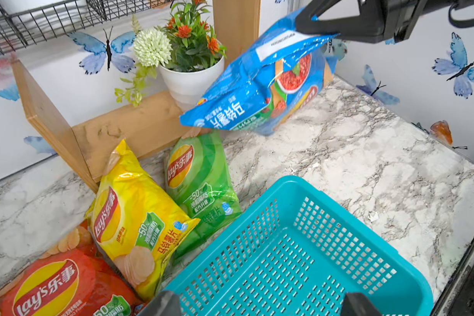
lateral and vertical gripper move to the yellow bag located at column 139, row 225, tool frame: left: 17.3 centimetres, down: 16.2 centimetres
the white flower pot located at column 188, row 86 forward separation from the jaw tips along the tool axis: 41.0 centimetres
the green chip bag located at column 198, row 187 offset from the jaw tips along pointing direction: 28.6 centimetres
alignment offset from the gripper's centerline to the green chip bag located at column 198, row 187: left: 9.7 centimetres, down: 13.8 centimetres
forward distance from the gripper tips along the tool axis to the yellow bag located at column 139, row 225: 22.9 centimetres
